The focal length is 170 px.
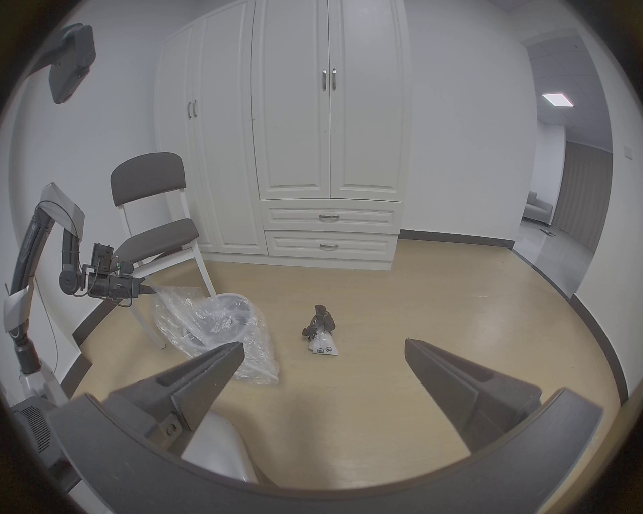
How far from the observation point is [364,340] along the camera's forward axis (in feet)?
2.159

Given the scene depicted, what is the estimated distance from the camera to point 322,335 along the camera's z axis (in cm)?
60.5

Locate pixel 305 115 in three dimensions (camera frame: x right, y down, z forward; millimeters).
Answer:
(-75, -679, 689)

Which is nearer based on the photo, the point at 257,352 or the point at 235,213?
the point at 257,352

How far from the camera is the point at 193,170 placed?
0.867 metres

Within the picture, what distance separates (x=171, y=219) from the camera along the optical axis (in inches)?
46.91

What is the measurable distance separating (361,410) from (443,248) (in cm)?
144.6

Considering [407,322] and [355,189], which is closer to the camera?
[407,322]

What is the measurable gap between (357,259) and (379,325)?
44.7cm

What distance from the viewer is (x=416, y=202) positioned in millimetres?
1346

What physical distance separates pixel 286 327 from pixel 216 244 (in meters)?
0.825

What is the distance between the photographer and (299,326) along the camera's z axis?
73.1 cm

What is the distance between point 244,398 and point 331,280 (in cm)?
72.2

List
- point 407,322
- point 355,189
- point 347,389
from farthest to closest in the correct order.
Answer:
point 355,189
point 407,322
point 347,389

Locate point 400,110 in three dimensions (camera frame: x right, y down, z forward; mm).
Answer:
(368, -687, 622)

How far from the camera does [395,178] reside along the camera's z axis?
31.22 inches

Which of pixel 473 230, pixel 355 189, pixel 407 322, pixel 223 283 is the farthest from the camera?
pixel 473 230

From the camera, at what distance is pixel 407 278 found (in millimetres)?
1010

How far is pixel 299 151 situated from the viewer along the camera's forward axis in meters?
0.783

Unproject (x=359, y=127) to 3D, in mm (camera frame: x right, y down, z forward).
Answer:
(180, -611, 695)

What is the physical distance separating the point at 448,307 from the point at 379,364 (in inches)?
20.63

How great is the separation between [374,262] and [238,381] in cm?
92.8
